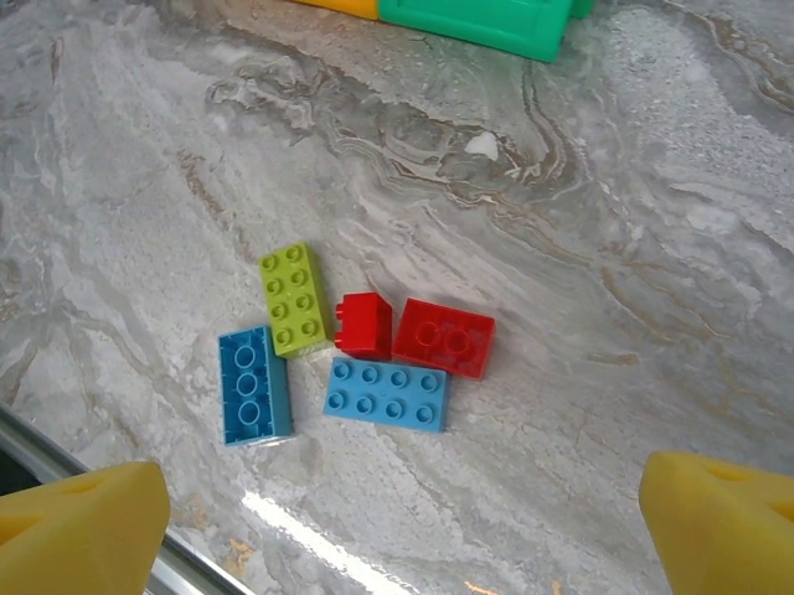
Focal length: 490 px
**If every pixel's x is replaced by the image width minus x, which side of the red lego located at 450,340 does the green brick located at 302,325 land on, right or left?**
right

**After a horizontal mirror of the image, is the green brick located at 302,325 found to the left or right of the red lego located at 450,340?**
right

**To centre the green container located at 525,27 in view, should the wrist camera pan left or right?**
right

